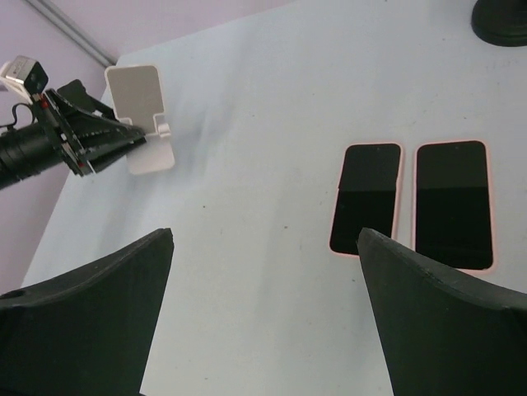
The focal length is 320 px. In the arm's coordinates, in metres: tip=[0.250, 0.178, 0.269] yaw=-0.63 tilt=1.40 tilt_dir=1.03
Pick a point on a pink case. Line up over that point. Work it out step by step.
Pink case: at (489, 270)
Where the gripper would land: (377, 313)
Gap right in the picture ≈ 0.112 m
Gap up in the picture ≈ 0.031 m
Picture right, in the arm's axes = (cos(yaw), sin(yaw)) = (cos(-0.63), sin(-0.63)) = (0.808, -0.589)
Picture up, in the arm's axes = (-sin(yaw), cos(yaw)) = (0.589, 0.808)
Move = gap right × picture right + gap up × picture up = 0.112 × (0.808, -0.589) + 0.031 × (0.589, 0.808) = (0.109, -0.041) m
Target = tip + move = (0.250, 0.178) + (0.109, -0.041) = (0.359, 0.137) m
Distance to move = √(0.109² + (-0.041)²) = 0.116 m
Lined up before moving (within 0.02 m)? 0.116 ≥ 0.02, so no
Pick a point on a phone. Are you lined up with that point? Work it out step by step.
Phone: at (368, 186)
Where the gripper would land: (377, 313)
Gap right in the picture ≈ 0.016 m (measured in the arm's xy plane; from this camera angle, the point appears left of the landing spot)
Gap up in the picture ≈ 0.145 m
Picture right, in the arm's axes = (cos(yaw), sin(yaw)) = (cos(-0.63), sin(-0.63)) = (0.808, -0.589)
Picture up, in the arm's axes = (-sin(yaw), cos(yaw)) = (0.589, 0.808)
Move = gap right × picture right + gap up × picture up = 0.016 × (0.808, -0.589) + 0.145 × (0.589, 0.808) = (0.098, 0.108) m
Target = tip + move = (0.250, 0.178) + (0.098, 0.108) = (0.348, 0.286) m
Distance to move = √(0.098² + 0.108²) = 0.146 m
Lined up (within 0.02 m)? 0.146 ≥ 0.02, so no
